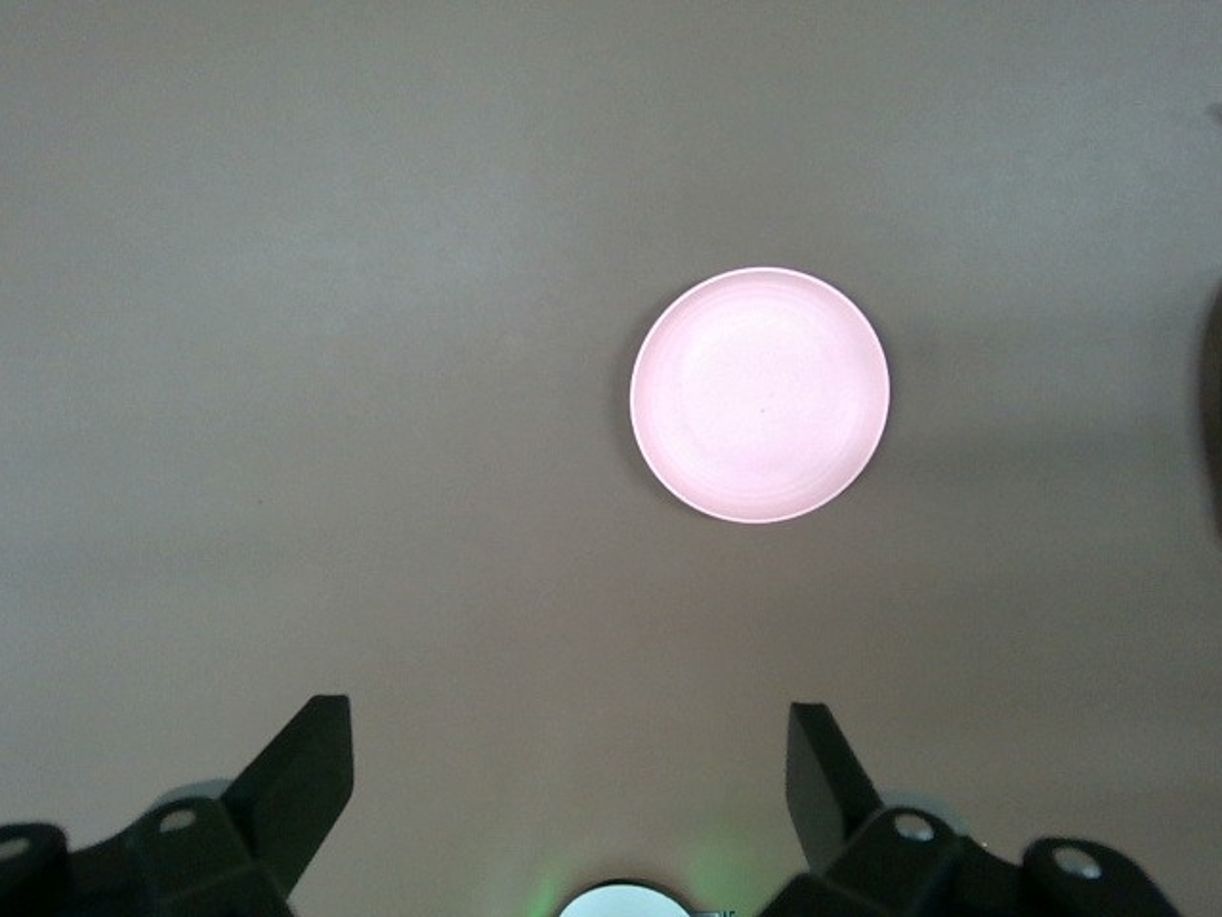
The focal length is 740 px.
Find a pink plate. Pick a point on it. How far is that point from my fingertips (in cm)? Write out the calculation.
Where the fingertips would meet: at (570, 746), depth ≈ 16.4 cm
Pink plate: at (760, 390), depth ≈ 59.0 cm
Forward = object depth - fingertip depth = 59.0 - 16.4 = 42.6 cm
Right of the fingertips ≈ 12.5 cm
Down from the fingertips ≈ -12.3 cm
Total distance = sqrt(forward^2 + right^2 + down^2) = sqrt(42.6^2 + 12.5^2 + (-12.3)^2) = 46.1 cm
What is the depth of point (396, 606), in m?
0.66
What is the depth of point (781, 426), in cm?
59.4
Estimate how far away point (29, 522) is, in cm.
65.7
